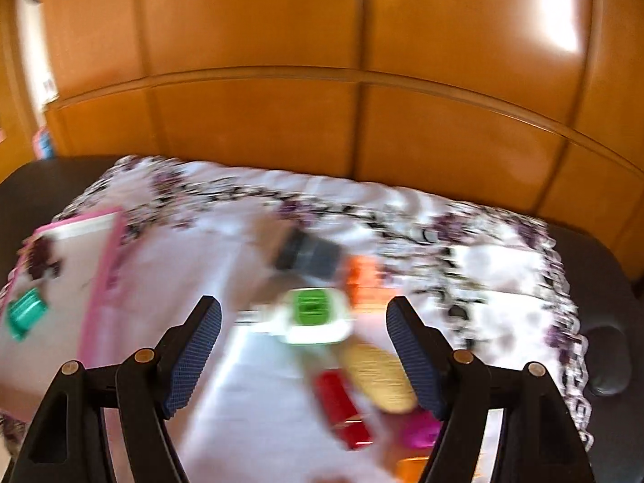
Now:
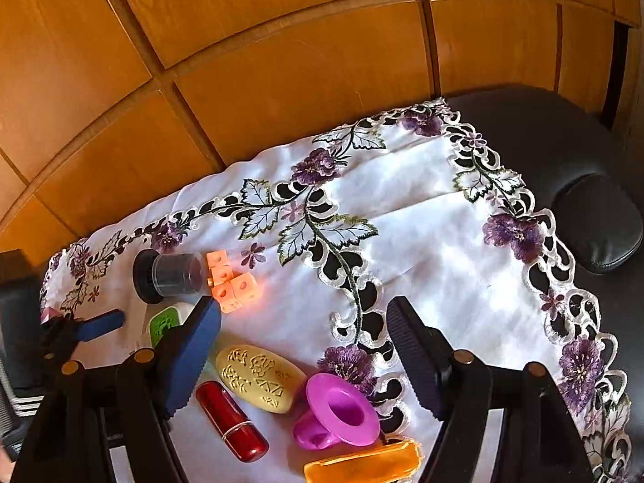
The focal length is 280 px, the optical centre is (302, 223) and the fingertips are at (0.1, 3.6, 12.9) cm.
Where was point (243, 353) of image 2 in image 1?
[383, 355]
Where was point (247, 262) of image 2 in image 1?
[384, 278]
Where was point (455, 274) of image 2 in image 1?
[521, 354]
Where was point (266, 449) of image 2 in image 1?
[375, 441]
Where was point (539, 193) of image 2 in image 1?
[581, 324]
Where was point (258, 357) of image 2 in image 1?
[395, 362]
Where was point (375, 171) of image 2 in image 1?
[491, 255]
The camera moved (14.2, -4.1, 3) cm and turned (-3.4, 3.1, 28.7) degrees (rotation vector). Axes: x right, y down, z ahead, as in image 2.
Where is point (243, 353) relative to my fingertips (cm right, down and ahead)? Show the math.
Same point in image 1: (383, 355)
Lens distortion: too large to triangulate
Depth by eye ≈ 19.0 cm
Right of the camera ≈ -4.4 cm
Down from the camera ≈ 9.7 cm
Offset = (right, down, depth) - fingertips = (-4.4, 9.7, 19.0) - (0.1, 3.6, 12.9) = (-4.5, 6.1, 6.1) cm
Between the fingers? no
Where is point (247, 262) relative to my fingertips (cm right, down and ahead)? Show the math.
Same point in image 1: (384, 278)
Lens distortion: small
Corrected for the turn = (384, 278) rotated by (3.4, -3.1, -28.7) degrees = (380, 220)
Parallax in x = 380 - 247 = 133 px
Pixels from centre = 380 - 302 = 78 px
Depth = (focal length · move right - pixels from centre · move ahead) / parallax = (280 · 14.2 - 78 · 3) / 133 = (3976 - 234) / 133 = 3742 / 133 = 28.1 cm
Right of the camera ≈ -5.7 cm
Down from the camera ≈ 4.0 cm
Offset = (right, down, depth) - fingertips = (-5.7, 4.0, 28.1) - (0.1, 3.6, 12.9) = (-5.8, 0.4, 15.2) cm
Between the fingers? no
